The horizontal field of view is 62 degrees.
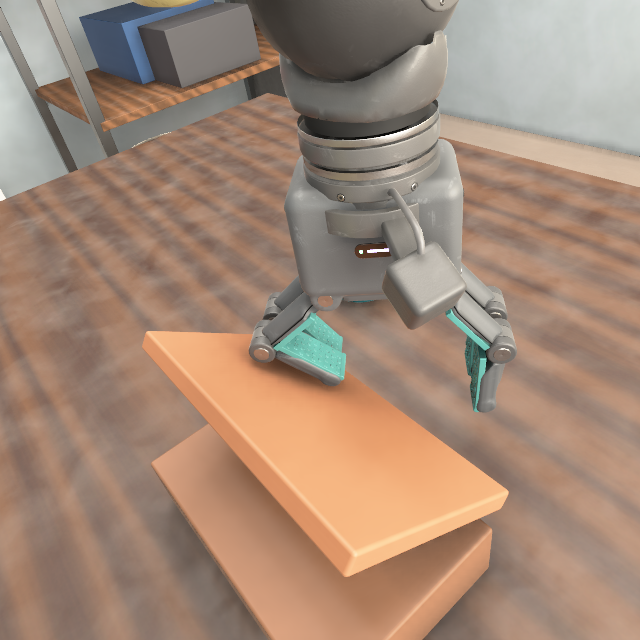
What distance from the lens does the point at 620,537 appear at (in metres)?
0.31

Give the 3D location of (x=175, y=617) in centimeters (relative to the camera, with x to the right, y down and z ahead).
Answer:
(-8.6, 17.6, 31.3)

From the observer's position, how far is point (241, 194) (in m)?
0.73

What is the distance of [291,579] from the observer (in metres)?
0.27

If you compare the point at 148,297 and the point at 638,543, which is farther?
the point at 148,297

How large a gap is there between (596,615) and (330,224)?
0.25m

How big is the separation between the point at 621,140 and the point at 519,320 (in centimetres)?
212.3

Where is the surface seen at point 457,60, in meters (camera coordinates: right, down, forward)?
(0.667, -1.258, 2.558)

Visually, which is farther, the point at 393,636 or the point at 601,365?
the point at 601,365

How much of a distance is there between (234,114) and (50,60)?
5.241ft

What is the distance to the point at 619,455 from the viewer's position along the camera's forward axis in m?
0.35

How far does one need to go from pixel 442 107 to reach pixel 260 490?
2826 mm

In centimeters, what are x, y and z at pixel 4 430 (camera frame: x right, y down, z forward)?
(-27.2, 9.5, 45.5)

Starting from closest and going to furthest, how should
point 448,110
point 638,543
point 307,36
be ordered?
point 307,36
point 638,543
point 448,110

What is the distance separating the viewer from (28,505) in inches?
15.39

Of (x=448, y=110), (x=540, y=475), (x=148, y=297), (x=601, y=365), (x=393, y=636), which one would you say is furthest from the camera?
(x=448, y=110)

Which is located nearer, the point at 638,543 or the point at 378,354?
the point at 638,543

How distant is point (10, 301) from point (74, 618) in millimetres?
414

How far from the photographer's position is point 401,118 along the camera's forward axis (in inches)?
8.32

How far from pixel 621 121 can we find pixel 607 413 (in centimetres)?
218.4

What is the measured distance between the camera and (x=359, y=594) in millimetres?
263

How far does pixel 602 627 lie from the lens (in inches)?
10.83

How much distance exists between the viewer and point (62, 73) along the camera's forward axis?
7.132ft
